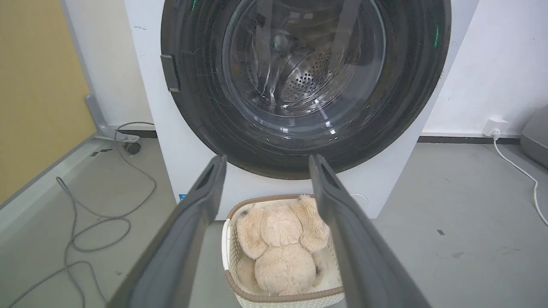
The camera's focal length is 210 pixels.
Query: How much distance separates the camera from pixel (x=450, y=212)? In centimetres, please. Number only.
Result: 72.3
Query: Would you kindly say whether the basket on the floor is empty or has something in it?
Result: It has something in it
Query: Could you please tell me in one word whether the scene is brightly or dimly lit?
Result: Brightly
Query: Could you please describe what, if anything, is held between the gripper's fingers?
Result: The gripper's fingers are apart and do not appear to be holding anything.
Query: What distance is the washing machine door @ (x=299, y=72) from the camera at? In centimetres, please. Number only.
Result: 44.6
Query: Work out how much farther pixel (x=72, y=130) lies from the camera than pixel (x=323, y=107) does. In centimetres, please. Number only.
Result: 30.8
Query: How far does pixel (x=246, y=43) lie from the point of view of this shot? In centimetres, please. Number only.
Result: 39.2
